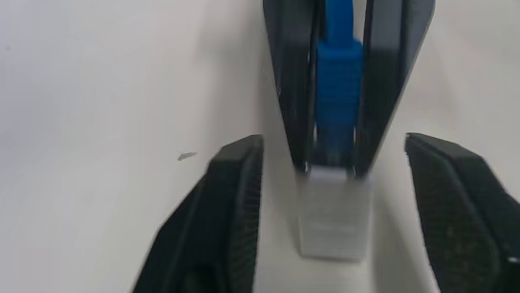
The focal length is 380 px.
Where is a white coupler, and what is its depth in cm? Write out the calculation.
Pixel: (335, 217)
Opposite edges: (298, 211), (370, 217)
Span in pixels = √((370 − 298)² + (217 − 211)²) = 72 px
True span ≈ 1.9 cm
Distance = focal length × true span ÷ span in pixels = 380 × 1.9 ÷ 72 = 10.0 cm
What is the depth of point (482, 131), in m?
0.138
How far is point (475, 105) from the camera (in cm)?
14.5
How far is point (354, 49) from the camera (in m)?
0.087
